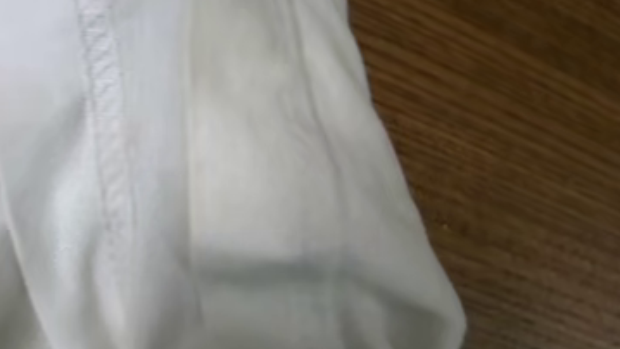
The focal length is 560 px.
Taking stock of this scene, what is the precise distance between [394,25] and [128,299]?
83 mm

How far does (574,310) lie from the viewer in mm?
131

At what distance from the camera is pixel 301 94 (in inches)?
3.85

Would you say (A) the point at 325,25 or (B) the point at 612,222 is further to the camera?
(B) the point at 612,222

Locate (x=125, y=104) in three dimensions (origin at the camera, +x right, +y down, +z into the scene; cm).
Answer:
(-3.0, -1.1, 8.9)

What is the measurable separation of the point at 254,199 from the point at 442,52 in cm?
6.6

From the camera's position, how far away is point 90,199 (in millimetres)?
87

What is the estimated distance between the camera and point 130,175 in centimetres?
8.8

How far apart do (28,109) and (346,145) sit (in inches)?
2.07

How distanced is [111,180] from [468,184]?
0.257 ft

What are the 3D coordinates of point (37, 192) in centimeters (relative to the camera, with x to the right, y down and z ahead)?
(-4.4, 0.3, 8.7)

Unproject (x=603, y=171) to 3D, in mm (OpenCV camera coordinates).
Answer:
(71, 0, 140)

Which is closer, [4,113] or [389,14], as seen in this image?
[4,113]

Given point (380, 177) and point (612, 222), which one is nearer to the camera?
point (380, 177)

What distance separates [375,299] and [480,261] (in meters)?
0.041

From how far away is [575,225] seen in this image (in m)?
0.135

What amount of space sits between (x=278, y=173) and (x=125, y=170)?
0.081ft

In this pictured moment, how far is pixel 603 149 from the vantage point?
14.1cm

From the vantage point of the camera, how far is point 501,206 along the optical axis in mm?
130

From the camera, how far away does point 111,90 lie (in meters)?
0.089

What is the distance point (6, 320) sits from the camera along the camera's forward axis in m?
0.085
